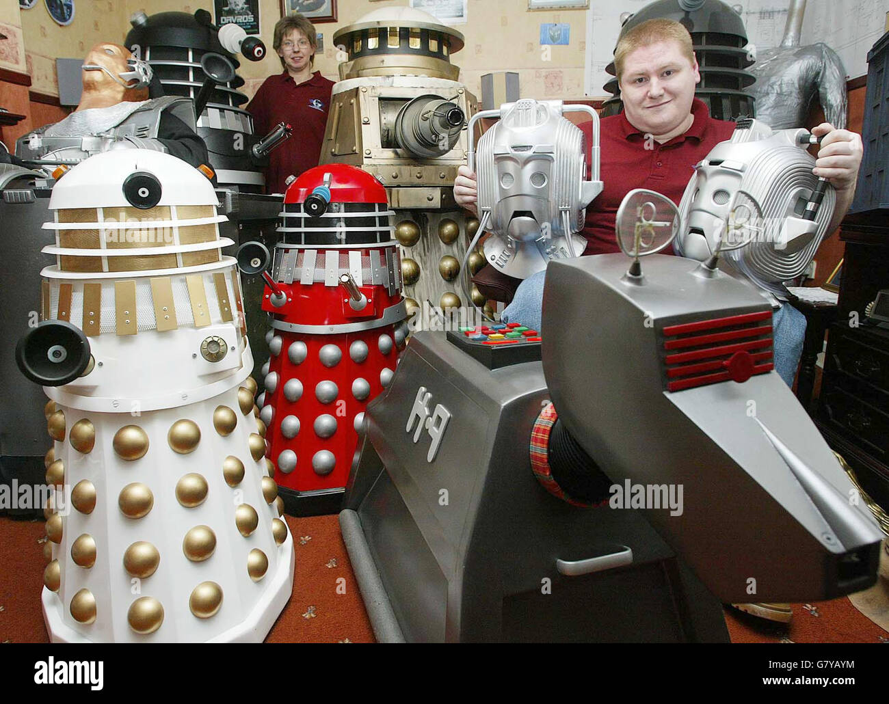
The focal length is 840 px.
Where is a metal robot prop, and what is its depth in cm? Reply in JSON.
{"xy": [602, 453], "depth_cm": 103.5}
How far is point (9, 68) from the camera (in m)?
2.70
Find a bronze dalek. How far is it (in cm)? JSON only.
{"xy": [408, 141], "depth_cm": 227.8}
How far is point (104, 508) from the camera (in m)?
1.38
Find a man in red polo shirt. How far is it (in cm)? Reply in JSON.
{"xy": [667, 166], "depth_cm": 187.9}
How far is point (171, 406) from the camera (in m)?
1.38
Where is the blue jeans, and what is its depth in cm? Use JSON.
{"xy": [781, 324], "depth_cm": 168.1}
